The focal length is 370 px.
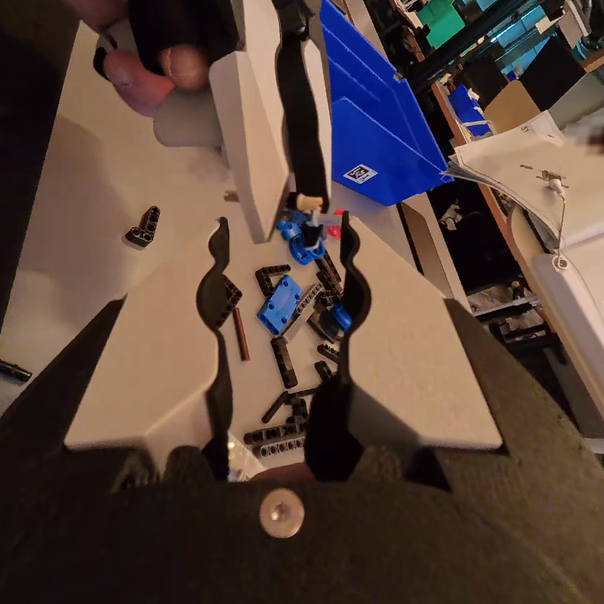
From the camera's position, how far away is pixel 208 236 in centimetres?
11.4

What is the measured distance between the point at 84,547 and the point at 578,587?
0.201 ft

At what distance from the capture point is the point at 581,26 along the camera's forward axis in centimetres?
180.6

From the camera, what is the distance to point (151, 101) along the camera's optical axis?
163mm

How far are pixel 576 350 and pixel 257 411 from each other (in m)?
0.293

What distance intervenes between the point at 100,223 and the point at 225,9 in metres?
0.161

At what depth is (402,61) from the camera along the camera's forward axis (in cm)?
234.2

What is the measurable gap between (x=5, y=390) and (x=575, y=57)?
2.240 metres

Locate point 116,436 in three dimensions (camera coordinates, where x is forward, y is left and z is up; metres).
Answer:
(0.064, 0.031, -0.022)

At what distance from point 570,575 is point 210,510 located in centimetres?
4.7

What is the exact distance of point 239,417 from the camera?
25.4 centimetres

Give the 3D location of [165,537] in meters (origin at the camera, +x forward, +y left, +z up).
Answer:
(0.050, 0.017, -0.029)

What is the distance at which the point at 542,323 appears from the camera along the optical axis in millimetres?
2972

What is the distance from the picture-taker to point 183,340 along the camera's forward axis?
8.1 centimetres

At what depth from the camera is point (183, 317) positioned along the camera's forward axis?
0.086 meters

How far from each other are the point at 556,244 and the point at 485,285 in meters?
1.839

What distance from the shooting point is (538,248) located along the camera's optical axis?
1.207 ft

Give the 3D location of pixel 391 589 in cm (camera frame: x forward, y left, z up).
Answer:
(4.8, -1.0, -3.3)
